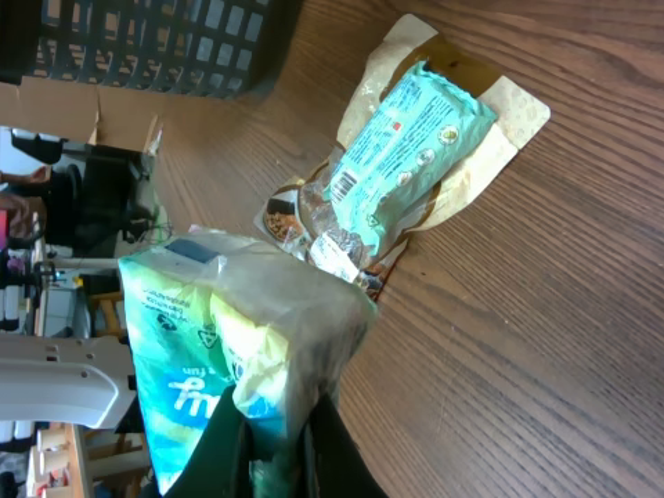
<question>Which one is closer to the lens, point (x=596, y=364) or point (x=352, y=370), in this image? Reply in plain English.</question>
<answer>Point (x=596, y=364), I think.</answer>
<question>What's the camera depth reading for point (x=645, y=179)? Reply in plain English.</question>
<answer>Maybe 23.5 centimeters.</answer>
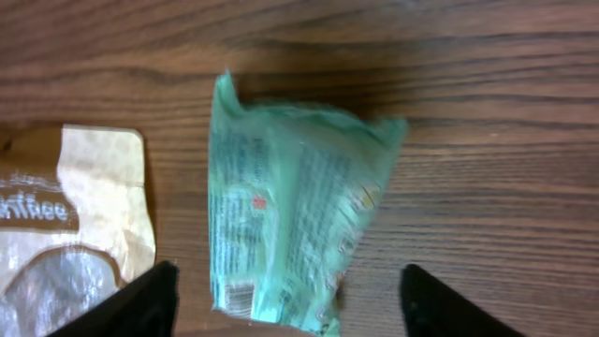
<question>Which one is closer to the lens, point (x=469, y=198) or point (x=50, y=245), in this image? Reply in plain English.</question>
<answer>Point (x=469, y=198), I think.</answer>
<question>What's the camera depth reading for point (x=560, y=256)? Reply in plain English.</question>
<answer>Maybe 13.2 centimeters.</answer>
